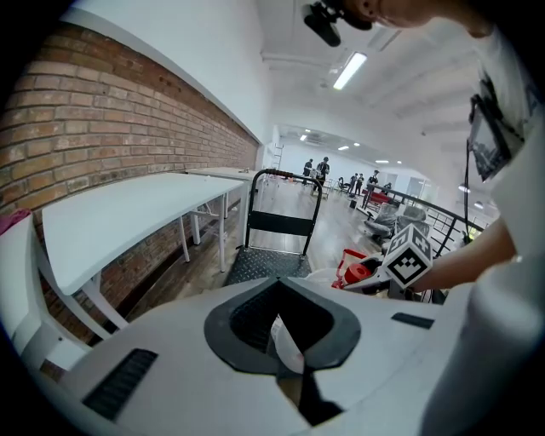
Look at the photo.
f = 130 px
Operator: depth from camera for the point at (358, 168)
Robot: Close to 4.34 metres.
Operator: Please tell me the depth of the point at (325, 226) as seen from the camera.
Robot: The point at (325, 226) sits about 2.28 metres away.
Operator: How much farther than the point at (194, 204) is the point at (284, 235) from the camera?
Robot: 1.41 metres.
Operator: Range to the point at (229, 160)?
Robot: 1.77 metres.
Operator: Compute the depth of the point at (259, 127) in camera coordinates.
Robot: Around 2.43 metres.
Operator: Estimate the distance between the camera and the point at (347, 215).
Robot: Looks like 3.13 metres.
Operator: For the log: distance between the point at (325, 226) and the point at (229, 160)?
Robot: About 1.97 metres, straight-line.
